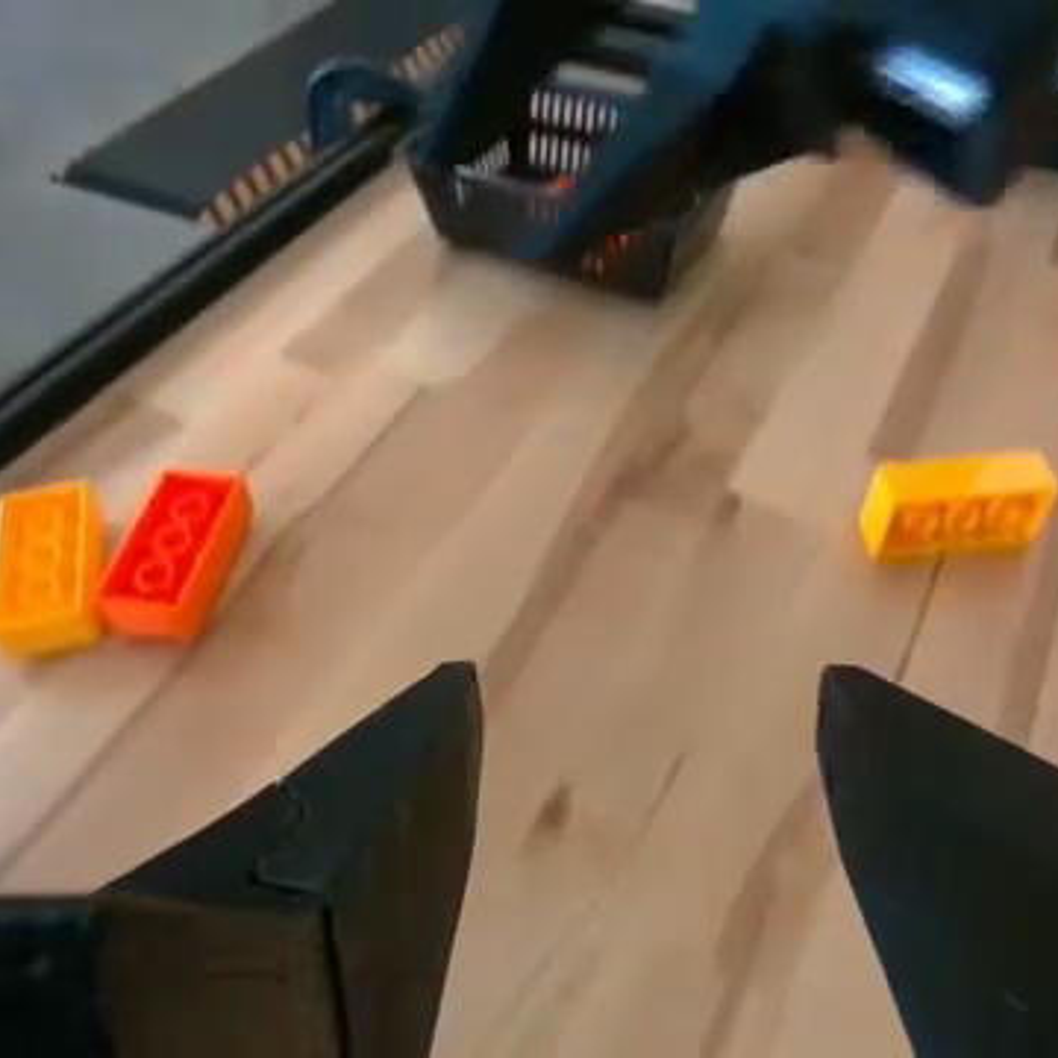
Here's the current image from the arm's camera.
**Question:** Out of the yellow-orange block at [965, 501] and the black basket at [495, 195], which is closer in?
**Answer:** The yellow-orange block is the nearer one.

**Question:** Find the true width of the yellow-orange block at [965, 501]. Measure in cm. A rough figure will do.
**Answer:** About 4 centimetres.

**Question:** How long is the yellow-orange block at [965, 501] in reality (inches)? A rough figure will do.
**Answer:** Approximately 3 inches.

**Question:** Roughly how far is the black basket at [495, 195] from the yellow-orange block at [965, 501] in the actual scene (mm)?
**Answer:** Roughly 261 millimetres in a straight line.

